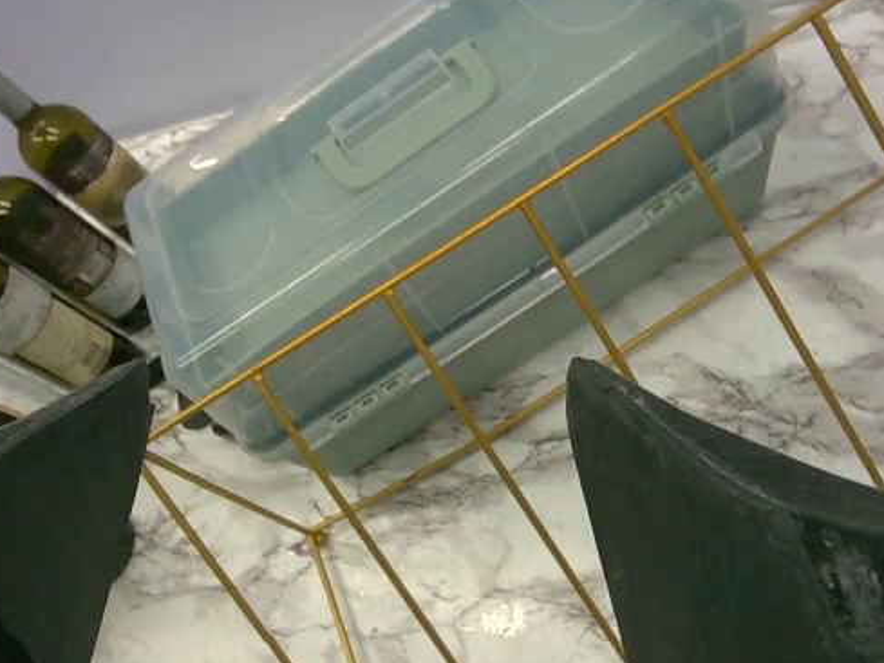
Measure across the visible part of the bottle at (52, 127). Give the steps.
Actual size ≈ 6.5 cm
Endpoints: (26, 162), (69, 107)
Size in the image = √((69 - 26)² + (162 - 107)²) = 70 px
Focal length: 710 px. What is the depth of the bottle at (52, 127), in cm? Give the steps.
Depth = focal length × actual size / size in the image = 710 × 6.5 / 70 = 65.9 cm
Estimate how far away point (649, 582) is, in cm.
10.0
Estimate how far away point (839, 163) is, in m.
0.519
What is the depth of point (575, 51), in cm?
39.5
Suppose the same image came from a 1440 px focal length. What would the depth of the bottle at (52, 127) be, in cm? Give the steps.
Depth = focal length × actual size / size in the image = 1440 × 6.5 / 70 = 133.7 cm
